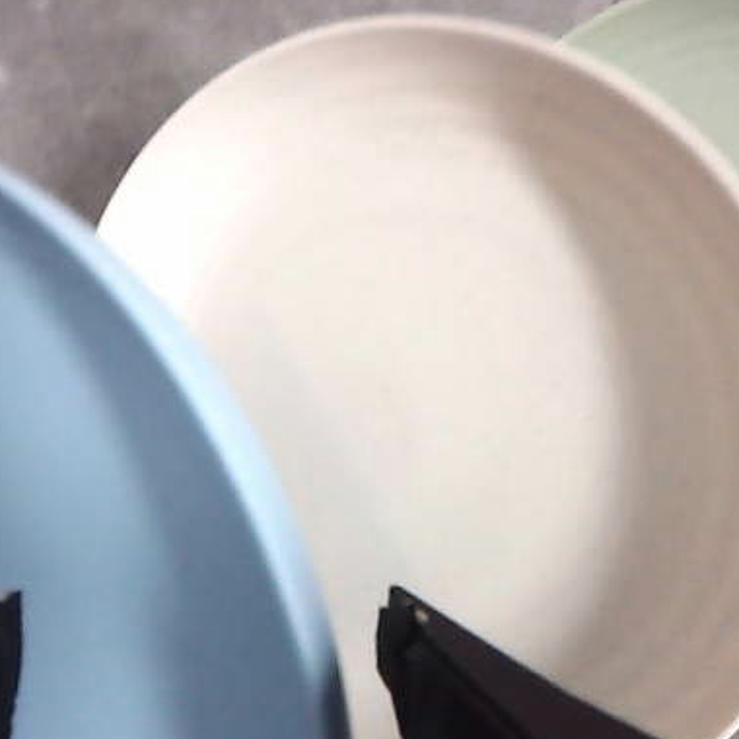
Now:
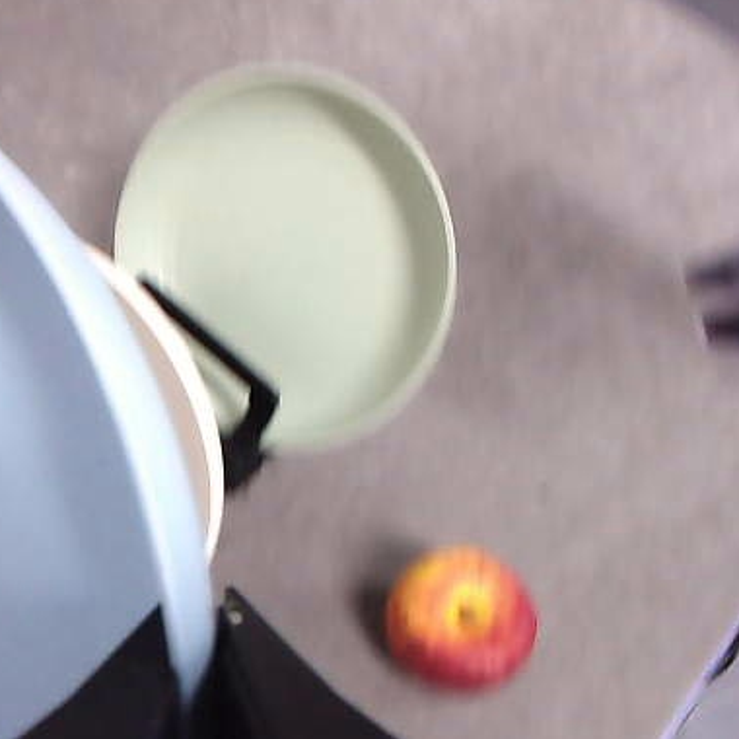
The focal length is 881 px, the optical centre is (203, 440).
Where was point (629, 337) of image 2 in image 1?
out of view
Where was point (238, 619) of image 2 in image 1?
on the gripper
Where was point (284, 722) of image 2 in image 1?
on the gripper
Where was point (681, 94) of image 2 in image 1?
out of view
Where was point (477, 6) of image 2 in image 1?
out of view
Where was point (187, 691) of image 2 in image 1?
on the gripper
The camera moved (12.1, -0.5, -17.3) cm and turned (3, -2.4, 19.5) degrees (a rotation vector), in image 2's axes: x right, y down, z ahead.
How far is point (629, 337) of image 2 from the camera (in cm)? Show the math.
In image 1: out of view, so can't triangulate
Depth by eye ≈ 61.4 cm
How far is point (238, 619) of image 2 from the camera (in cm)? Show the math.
In image 1: it moves with the camera, so can't triangulate
Depth by eye ≈ 11.8 cm
